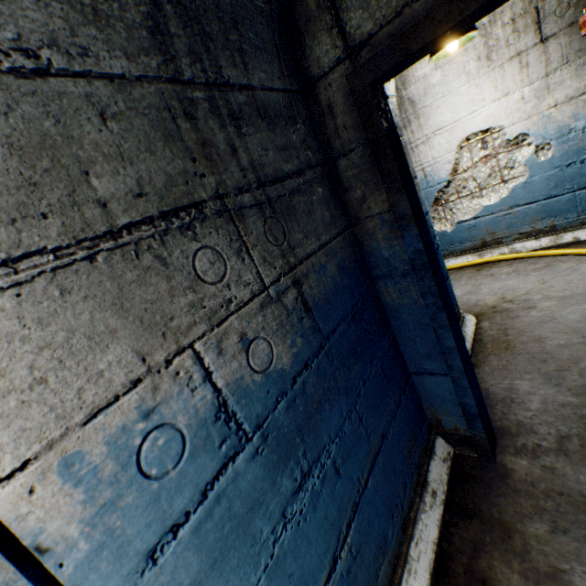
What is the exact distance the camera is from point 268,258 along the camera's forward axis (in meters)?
1.05

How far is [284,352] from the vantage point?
40.6 inches

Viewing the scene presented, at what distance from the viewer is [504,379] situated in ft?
7.32

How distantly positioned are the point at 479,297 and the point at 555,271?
80cm

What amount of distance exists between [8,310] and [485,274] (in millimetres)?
4549

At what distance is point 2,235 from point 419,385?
194 cm

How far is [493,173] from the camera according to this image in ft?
12.5

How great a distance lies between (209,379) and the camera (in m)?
0.80

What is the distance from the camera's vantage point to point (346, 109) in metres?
1.32

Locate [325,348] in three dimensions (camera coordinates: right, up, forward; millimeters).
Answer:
(134, -229, 1210)

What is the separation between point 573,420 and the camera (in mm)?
1753

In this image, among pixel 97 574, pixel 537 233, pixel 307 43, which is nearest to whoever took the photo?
pixel 97 574

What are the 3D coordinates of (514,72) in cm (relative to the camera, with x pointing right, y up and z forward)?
(248, 247, 329)

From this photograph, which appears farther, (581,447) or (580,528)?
(581,447)

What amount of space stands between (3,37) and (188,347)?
728mm

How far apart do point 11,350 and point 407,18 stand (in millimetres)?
1539

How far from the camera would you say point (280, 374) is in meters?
1.00

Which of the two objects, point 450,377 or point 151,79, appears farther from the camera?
point 450,377

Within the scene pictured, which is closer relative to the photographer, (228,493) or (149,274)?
(149,274)

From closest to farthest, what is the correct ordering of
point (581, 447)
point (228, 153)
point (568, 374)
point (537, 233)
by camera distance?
point (228, 153)
point (581, 447)
point (568, 374)
point (537, 233)

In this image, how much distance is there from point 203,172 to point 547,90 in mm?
4272

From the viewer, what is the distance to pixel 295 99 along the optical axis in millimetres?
1322

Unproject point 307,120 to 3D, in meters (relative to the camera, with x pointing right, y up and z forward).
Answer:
(0.07, 0.81, 1.38)
